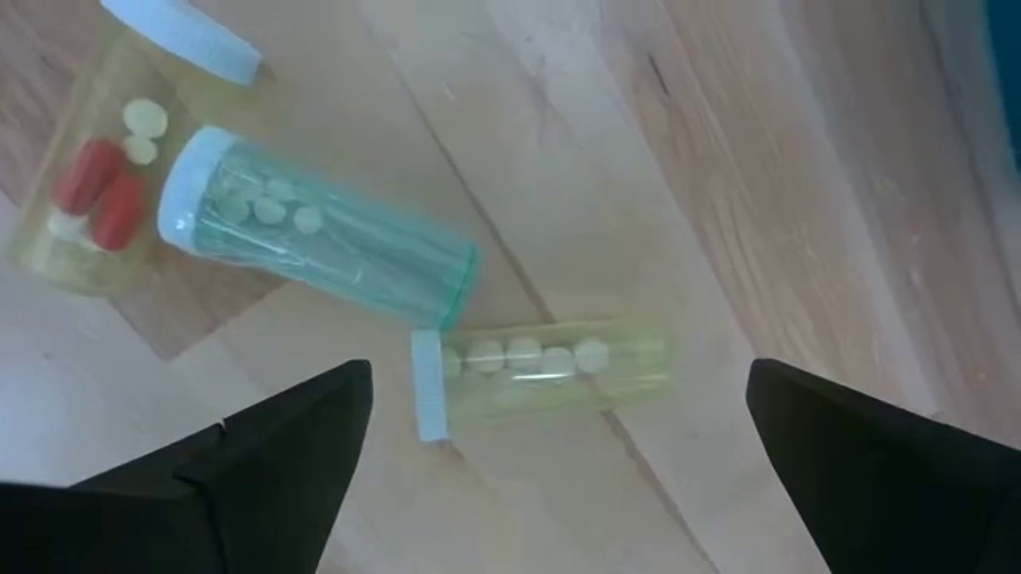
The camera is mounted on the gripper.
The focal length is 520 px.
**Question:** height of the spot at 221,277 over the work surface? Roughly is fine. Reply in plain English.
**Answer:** The spot at 221,277 is 0 cm above the work surface.

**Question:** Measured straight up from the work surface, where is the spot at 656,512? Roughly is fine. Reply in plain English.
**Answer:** Relative to the work surface, the height of the spot at 656,512 is 0 cm.

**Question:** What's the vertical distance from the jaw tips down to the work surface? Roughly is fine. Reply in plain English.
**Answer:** To bring its tips level with the work surface, the hand must descend 3 cm.

